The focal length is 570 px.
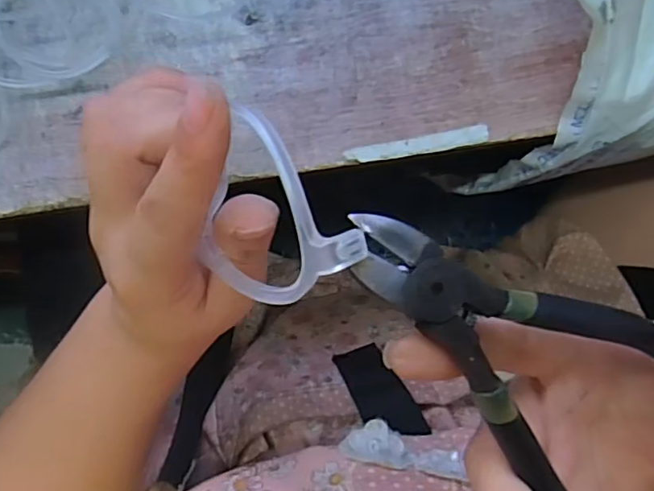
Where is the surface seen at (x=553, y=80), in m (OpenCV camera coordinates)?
(0.125, -0.092, 0.299)

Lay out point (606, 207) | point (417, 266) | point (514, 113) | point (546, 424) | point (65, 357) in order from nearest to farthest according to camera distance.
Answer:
point (417, 266) < point (546, 424) < point (65, 357) < point (514, 113) < point (606, 207)

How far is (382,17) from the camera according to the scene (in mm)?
302

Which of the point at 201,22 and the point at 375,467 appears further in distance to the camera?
the point at 201,22

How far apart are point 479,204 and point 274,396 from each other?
2.176 ft

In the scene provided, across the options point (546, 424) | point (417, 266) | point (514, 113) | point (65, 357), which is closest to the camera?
point (417, 266)

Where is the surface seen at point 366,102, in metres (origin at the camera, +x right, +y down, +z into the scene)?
(0.023, -0.080, 0.303)

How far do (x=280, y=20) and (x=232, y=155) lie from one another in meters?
0.081

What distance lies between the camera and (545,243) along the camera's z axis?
51.5 centimetres

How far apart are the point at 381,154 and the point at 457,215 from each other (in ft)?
2.101

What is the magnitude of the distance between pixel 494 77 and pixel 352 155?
0.089 metres

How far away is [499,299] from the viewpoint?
0.140 meters

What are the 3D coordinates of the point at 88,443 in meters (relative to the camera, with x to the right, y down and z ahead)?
(-0.105, 0.086, 0.263)

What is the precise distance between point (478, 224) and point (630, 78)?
0.673 m

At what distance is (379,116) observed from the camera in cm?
30.3

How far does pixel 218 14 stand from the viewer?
0.305 m

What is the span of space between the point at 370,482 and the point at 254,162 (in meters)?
0.166

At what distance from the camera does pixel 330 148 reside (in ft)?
0.996

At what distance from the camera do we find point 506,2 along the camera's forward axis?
30.0cm

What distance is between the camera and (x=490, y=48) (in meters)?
0.300

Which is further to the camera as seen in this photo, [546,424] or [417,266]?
[546,424]

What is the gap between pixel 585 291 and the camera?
482 millimetres

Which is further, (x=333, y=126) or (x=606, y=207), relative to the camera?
(x=606, y=207)
